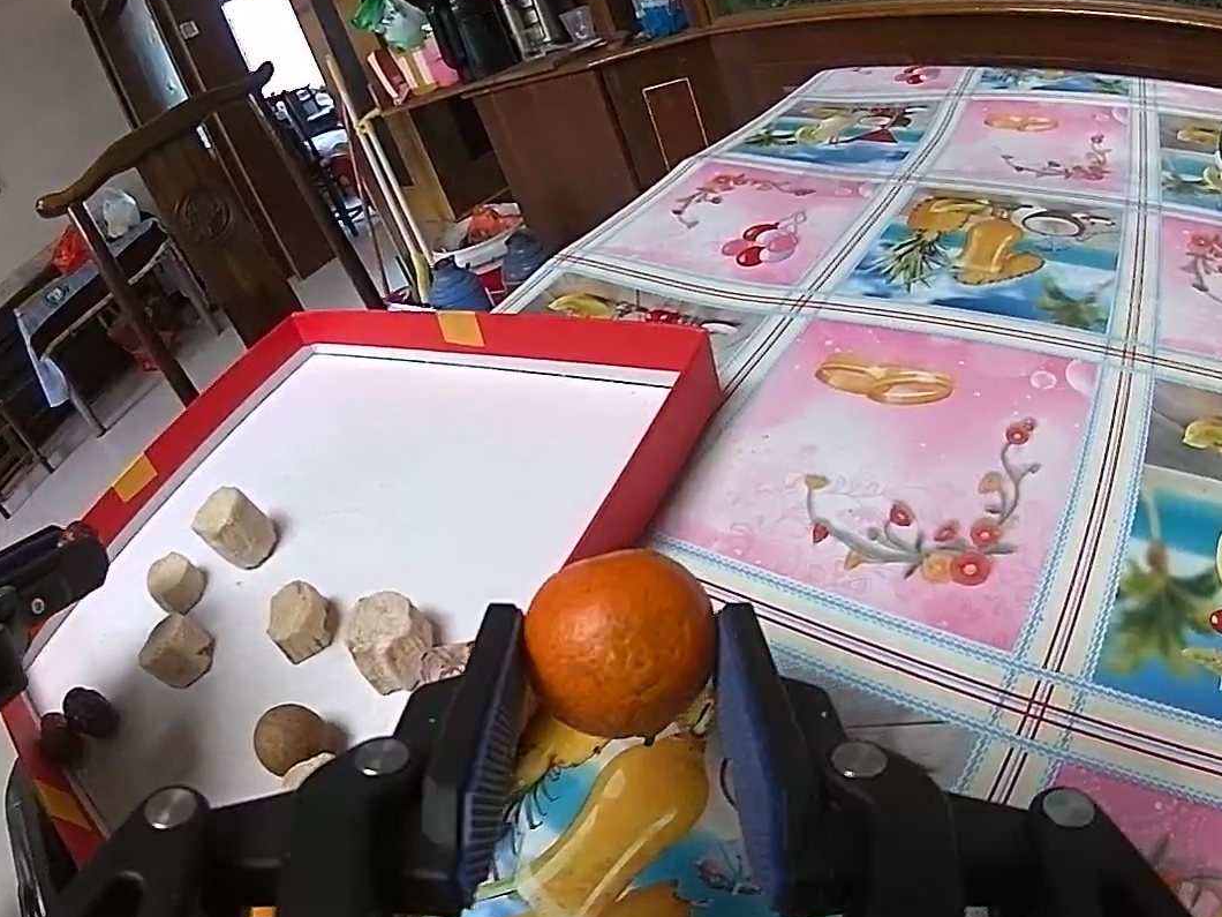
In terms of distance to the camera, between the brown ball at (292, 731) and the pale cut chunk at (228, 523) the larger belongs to the pale cut chunk.
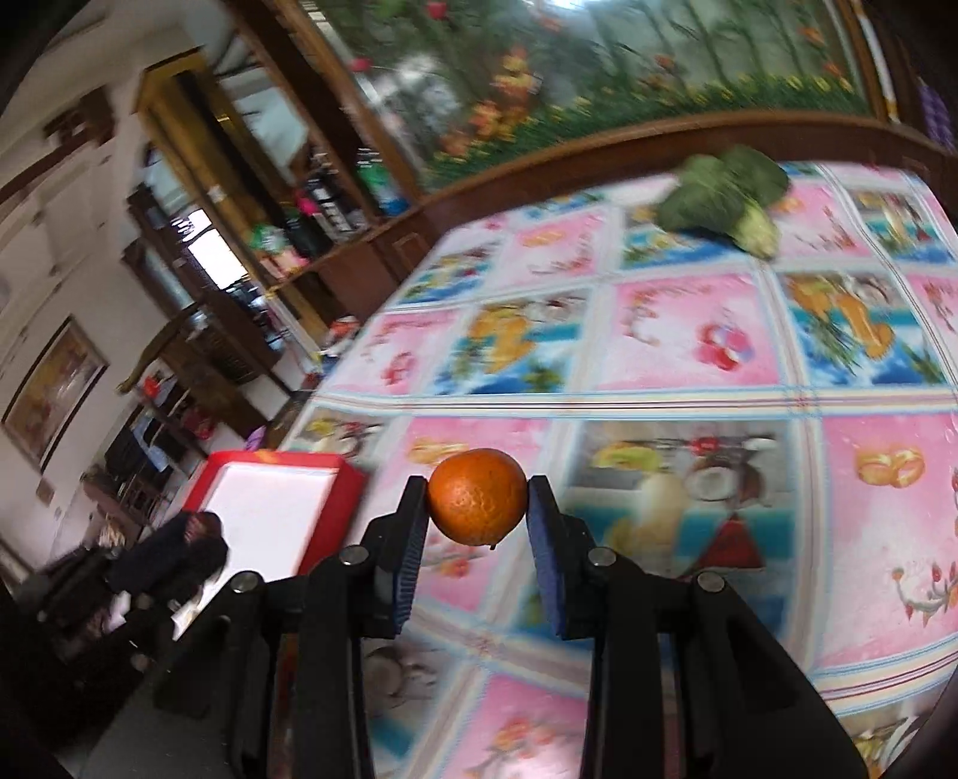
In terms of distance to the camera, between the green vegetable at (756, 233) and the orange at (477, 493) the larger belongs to the green vegetable.
